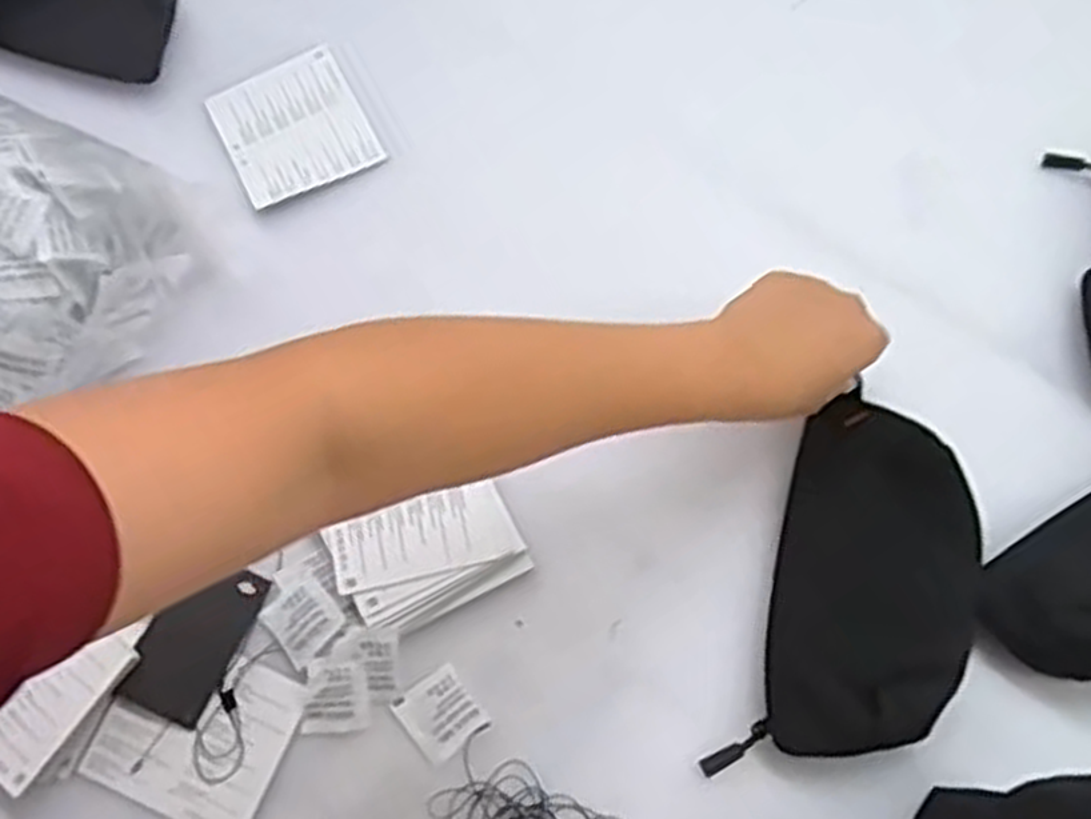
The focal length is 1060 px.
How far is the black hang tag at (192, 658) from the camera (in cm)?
58.7
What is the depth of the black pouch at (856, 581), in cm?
56.6
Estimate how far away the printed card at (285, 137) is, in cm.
69.2
